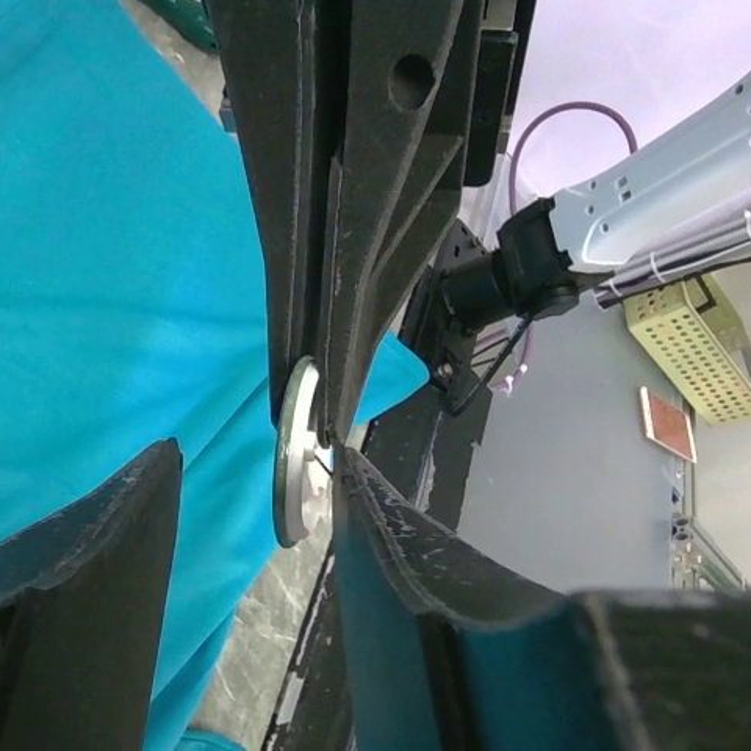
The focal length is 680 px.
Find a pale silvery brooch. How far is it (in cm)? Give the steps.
Location: (298, 470)
Opposite edges: (298, 542), (309, 355)
Size in pixels = √((309 − 298)² + (542 − 355)²) = 187 px
Real size ≈ 4.0 cm
Distance from the camera = focal length × real size ÷ size in pixels = 680 × 4.0 ÷ 187 = 14.5 cm
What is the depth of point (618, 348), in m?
0.891
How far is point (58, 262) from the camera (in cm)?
39.5
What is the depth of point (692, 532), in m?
0.846
